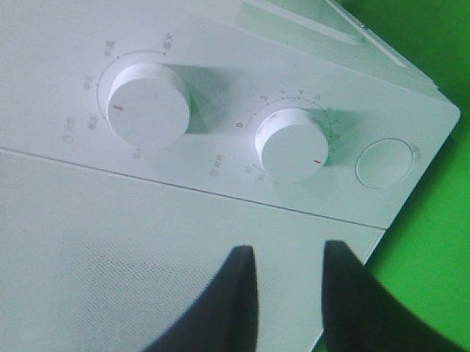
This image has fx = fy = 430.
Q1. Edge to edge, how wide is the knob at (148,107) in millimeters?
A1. Somewhere near 35 mm.

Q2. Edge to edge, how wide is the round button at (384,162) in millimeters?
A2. Somewhere near 35 mm.

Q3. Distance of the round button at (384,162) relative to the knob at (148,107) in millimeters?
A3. Around 135 mm, point to point.

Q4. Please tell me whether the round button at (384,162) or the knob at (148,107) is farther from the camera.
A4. The round button is further away.

